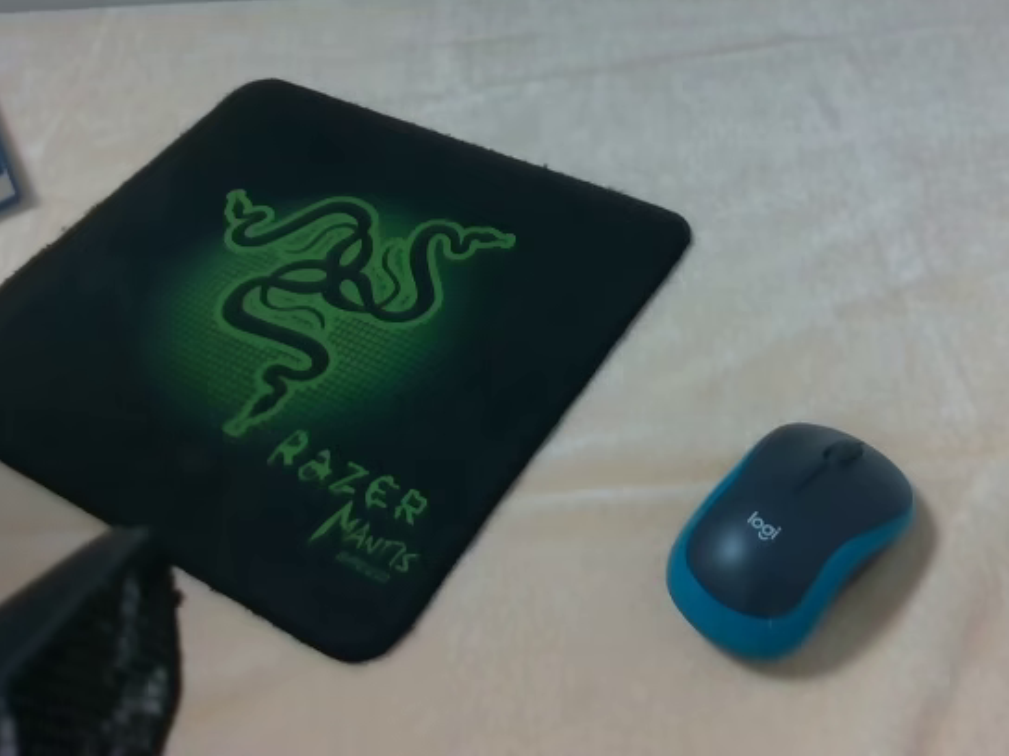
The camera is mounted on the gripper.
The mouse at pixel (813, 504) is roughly 0.053 meters across.
